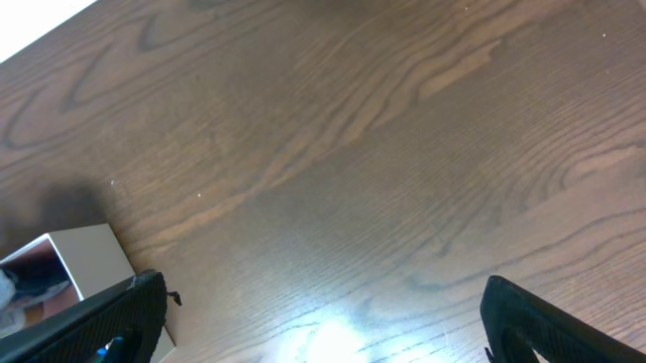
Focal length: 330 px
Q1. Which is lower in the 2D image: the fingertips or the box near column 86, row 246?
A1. The fingertips

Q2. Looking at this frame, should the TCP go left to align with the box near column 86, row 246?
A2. Yes

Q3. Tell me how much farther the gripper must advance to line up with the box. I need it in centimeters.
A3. 24.3 centimeters

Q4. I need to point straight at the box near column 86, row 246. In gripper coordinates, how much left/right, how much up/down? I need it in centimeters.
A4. 27.8 centimeters left, 16.0 centimeters down

